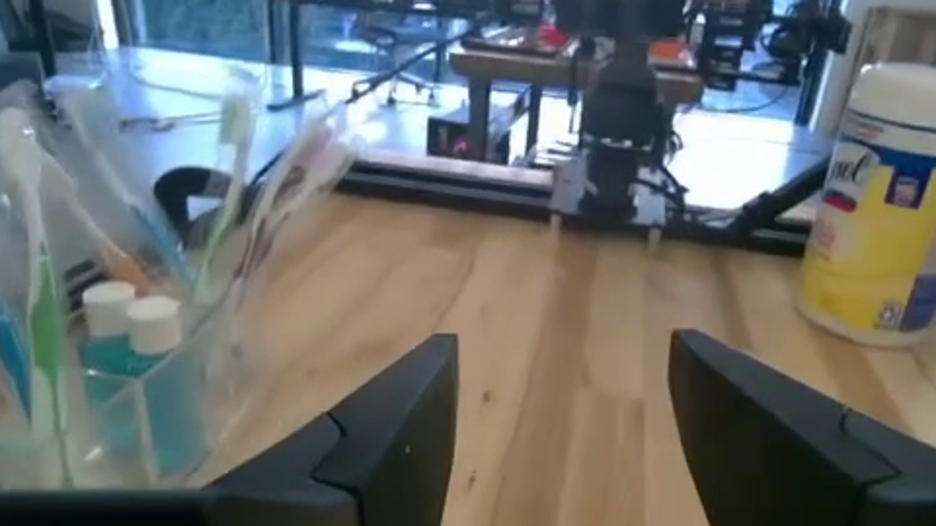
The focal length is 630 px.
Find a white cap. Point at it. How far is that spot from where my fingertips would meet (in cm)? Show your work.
Where the fingertips would meet: at (571, 348), depth: about 11.0 cm
White cap: at (155, 330), depth: about 30.1 cm
Forward = object depth - fingertip depth = 30.1 - 11.0 = 19.1 cm
Right of the fingertips: about -18.2 cm
Down from the fingertips: about 2.5 cm
Distance = sqrt(forward^2 + right^2 + down^2) = sqrt(19.1^2 + (-18.2)^2 + 2.5^2) = 26.5 cm
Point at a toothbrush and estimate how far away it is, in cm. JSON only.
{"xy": [125, 269], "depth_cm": 33.3}
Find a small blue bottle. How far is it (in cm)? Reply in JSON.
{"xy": [168, 371], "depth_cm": 31.2}
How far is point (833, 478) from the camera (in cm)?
6.0
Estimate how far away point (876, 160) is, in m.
0.47
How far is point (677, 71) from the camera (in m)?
1.87
